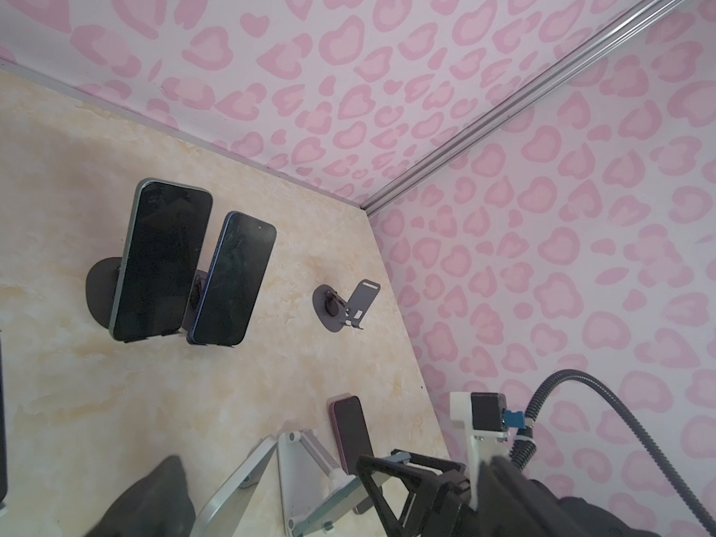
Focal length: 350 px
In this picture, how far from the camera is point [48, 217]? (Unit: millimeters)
331 mm
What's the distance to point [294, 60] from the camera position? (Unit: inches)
20.5 in
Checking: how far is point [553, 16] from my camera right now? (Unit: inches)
25.1 in
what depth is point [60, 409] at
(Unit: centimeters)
28.0 cm
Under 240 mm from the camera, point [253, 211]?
No
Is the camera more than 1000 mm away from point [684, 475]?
No
